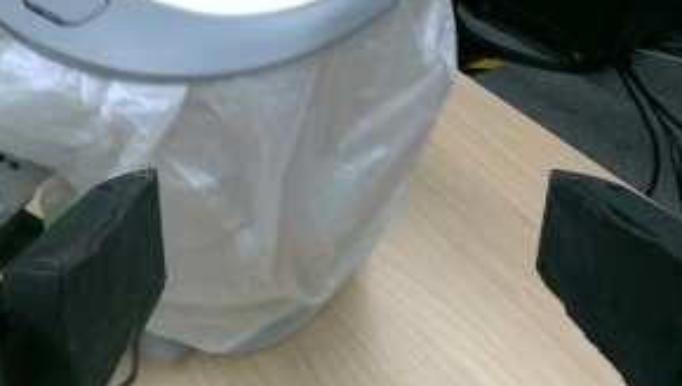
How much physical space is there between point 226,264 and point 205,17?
0.371 ft

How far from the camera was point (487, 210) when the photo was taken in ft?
1.507

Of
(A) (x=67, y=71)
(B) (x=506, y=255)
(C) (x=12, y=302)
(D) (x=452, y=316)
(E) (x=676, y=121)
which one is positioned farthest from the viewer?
(E) (x=676, y=121)

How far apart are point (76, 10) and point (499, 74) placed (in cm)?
167.1

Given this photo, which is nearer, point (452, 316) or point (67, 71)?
point (67, 71)

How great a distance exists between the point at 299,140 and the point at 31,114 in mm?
105

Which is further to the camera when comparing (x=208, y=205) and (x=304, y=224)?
(x=304, y=224)

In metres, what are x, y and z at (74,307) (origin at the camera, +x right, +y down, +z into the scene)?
(-0.034, 0.014, 0.063)

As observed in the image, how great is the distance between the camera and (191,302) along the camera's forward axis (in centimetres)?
25.6

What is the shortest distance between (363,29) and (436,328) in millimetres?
245

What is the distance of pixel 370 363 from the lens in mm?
361

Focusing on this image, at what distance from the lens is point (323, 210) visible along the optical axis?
247 mm

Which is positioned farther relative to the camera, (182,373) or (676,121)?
(676,121)

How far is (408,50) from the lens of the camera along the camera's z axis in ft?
0.786

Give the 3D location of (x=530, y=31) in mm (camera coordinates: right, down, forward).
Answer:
(628, -538, 1715)

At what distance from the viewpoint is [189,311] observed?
275 millimetres

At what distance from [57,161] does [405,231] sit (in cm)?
29.2

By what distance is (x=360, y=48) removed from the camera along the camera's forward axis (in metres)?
0.216

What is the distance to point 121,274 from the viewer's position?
7.7cm

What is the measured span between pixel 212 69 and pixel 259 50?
1.9 centimetres

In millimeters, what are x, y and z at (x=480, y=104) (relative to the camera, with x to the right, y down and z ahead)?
(151, -96, 561)

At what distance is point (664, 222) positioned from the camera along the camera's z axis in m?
0.077

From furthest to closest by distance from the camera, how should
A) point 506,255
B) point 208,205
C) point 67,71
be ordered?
1. point 506,255
2. point 208,205
3. point 67,71
